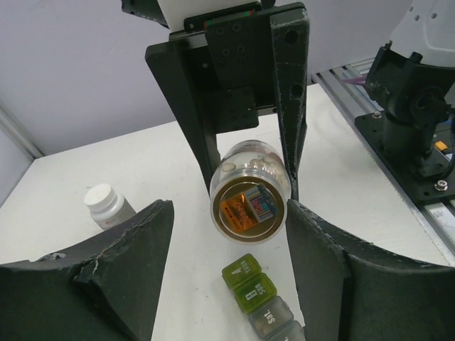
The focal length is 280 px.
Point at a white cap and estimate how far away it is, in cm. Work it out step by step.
Position in the image: (100, 195)
Opposite edges: (87, 205), (112, 188)
Span in pixels = √((112 − 87)² + (205 − 188)²) = 30 px
Physical span ≈ 3.8 cm
Distance = focal length × physical span / span in pixels = 280 × 3.8 / 30 = 35.5 cm
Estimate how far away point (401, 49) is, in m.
0.309
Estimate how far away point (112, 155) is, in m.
0.604
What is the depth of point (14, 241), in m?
0.480
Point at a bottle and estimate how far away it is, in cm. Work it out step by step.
Position in the image: (109, 207)
Opposite edges: (91, 216), (122, 195)
Span in pixels = √((122 − 91)² + (216 − 195)²) = 37 px
Physical span ≈ 4.8 cm
Distance = focal length × physical span / span in pixels = 280 × 4.8 / 37 = 36.3 cm
